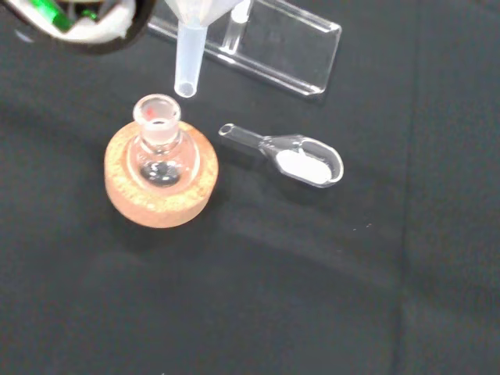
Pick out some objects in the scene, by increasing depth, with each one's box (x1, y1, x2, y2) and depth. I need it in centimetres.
1. round-bottom glass flask: [127, 95, 200, 195]; 31.9 cm
2. white powder: [276, 150, 332, 184]; 39.3 cm
3. glass weighing scoop: [219, 123, 344, 188]; 39.5 cm
4. clear plastic tray: [148, 0, 341, 97]; 46.5 cm

